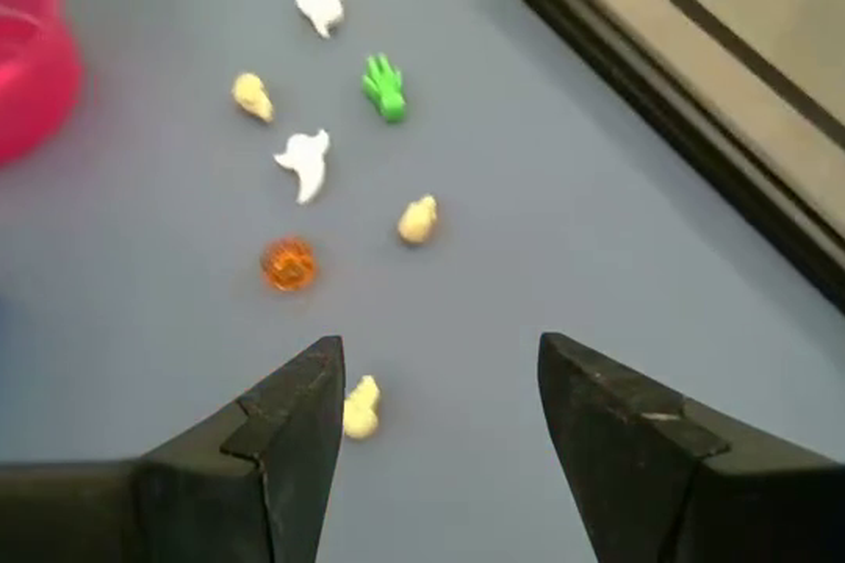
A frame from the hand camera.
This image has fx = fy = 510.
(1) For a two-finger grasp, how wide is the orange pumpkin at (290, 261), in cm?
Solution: around 2.4 cm
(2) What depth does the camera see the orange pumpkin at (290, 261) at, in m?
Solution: around 0.218 m
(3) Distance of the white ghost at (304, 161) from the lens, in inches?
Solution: around 9.4 in
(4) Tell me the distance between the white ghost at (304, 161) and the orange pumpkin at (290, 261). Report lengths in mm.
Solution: around 52 mm
